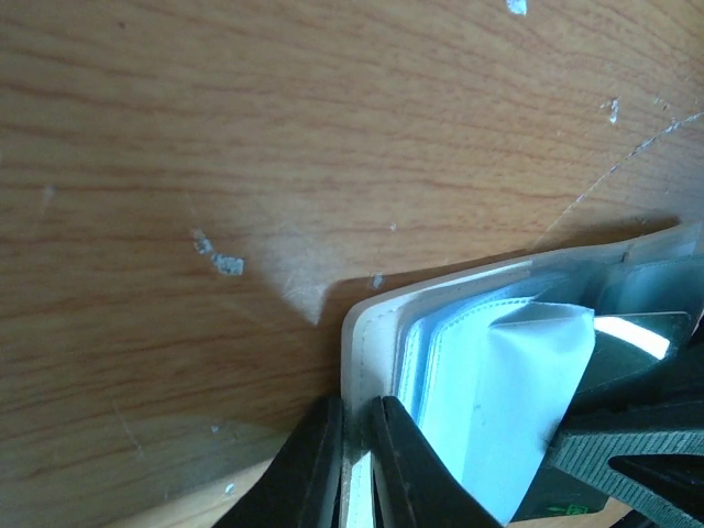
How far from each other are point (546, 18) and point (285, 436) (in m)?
0.102

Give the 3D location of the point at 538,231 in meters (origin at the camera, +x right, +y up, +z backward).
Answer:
(0.050, 0.009, -0.113)

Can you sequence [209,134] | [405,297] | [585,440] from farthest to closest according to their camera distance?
1. [585,440]
2. [405,297]
3. [209,134]

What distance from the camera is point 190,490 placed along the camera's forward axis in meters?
0.083

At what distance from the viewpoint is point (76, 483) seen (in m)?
0.070

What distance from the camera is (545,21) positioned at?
87mm

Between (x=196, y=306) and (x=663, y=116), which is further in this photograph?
(x=663, y=116)

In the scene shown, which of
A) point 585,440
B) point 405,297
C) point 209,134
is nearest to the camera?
point 209,134

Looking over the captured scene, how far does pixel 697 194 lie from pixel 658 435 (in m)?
0.099

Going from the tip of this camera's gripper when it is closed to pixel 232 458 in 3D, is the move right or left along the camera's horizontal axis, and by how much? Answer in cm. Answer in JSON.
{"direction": "left", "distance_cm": 2.5}

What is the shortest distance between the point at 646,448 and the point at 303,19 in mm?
136

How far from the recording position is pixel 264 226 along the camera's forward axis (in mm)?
71

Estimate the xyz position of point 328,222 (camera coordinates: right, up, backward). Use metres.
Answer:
(-0.004, 0.008, -0.077)

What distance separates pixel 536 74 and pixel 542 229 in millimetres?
41

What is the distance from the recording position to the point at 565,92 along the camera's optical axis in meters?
0.099

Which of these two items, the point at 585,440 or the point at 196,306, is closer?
the point at 196,306

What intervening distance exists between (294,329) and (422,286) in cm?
3.0

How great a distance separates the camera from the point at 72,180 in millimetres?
54

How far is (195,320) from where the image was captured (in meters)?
0.070

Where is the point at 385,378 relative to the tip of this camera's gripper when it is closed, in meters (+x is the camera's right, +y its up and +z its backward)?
(0.007, 0.010, -0.001)

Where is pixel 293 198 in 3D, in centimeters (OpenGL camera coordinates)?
(-0.9, 1.1, -7.2)

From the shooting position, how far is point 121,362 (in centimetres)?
6.6

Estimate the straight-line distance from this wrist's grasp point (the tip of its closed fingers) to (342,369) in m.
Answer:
0.014

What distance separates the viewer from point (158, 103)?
0.056m

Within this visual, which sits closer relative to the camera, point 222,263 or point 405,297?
point 222,263

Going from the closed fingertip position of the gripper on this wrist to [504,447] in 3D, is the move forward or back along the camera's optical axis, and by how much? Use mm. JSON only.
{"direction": "forward", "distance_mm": 32}

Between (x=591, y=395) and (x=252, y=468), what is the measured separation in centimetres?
9.9
